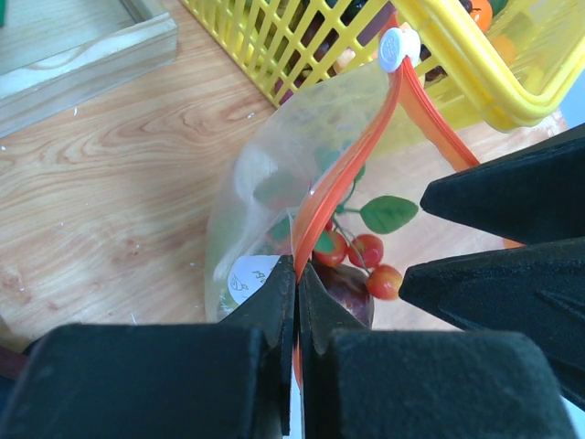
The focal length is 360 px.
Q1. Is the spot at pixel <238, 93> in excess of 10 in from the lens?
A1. yes

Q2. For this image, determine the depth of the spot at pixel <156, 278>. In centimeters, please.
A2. 32.7 cm

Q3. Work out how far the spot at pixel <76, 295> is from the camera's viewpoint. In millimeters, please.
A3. 300 mm

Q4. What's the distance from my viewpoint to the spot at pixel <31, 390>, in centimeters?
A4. 3.1 cm

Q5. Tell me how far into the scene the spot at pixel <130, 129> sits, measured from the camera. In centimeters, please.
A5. 33.8 cm

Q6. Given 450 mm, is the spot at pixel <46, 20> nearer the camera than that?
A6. yes

